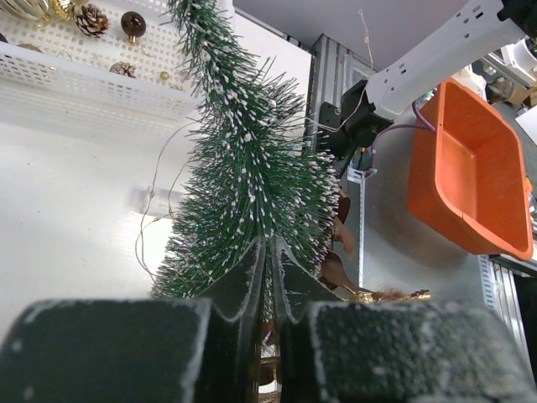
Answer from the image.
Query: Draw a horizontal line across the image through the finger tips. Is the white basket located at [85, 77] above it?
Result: yes
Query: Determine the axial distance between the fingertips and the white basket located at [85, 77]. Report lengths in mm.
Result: 287 millimeters
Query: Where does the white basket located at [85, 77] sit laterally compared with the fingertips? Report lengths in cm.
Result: 22.3 centimeters left
